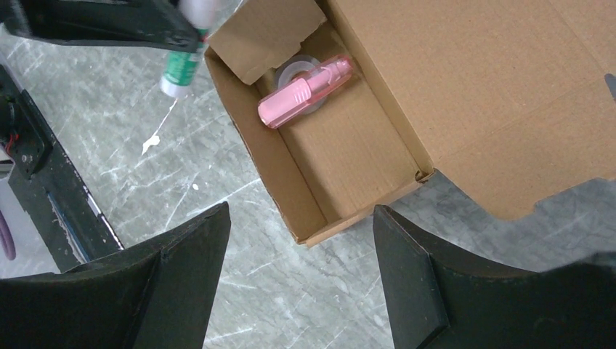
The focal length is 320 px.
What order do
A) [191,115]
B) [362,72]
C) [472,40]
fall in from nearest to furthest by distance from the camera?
[472,40] → [362,72] → [191,115]

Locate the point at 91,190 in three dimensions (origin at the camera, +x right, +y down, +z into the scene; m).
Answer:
(-0.286, 0.022, 0.403)

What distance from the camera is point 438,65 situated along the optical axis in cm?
18.3

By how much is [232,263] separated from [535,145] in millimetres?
267

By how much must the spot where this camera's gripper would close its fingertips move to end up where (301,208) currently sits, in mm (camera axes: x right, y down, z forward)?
(-4, 9, 100)

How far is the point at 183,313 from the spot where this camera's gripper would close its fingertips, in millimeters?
68

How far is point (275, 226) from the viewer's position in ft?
0.953

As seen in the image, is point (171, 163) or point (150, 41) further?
point (171, 163)

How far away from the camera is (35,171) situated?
44.6cm

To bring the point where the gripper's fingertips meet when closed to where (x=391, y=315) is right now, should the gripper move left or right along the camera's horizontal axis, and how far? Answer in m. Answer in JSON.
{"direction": "right", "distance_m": 0.034}

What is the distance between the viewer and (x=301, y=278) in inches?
11.02

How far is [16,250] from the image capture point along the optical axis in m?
0.470

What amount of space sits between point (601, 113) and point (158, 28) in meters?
0.228

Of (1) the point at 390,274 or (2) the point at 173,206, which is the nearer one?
(1) the point at 390,274

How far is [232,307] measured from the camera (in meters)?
0.311

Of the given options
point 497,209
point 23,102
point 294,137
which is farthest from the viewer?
point 23,102

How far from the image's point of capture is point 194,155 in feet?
1.083

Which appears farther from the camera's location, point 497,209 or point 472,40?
point 472,40

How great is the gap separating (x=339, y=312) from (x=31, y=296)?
250mm

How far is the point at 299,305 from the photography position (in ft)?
0.920

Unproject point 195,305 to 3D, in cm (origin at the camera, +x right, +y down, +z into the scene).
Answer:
(-4.0, 4.4, 10.5)

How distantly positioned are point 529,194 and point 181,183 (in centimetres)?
30.9

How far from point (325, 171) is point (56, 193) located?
40.2cm

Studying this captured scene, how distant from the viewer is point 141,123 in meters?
0.364

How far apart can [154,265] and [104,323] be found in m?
0.020

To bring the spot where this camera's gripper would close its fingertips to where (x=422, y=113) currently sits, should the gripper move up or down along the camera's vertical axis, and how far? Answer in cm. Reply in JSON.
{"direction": "up", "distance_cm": 5.4}

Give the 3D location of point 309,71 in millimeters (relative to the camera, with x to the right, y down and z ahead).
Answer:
(-3, -80, 250)
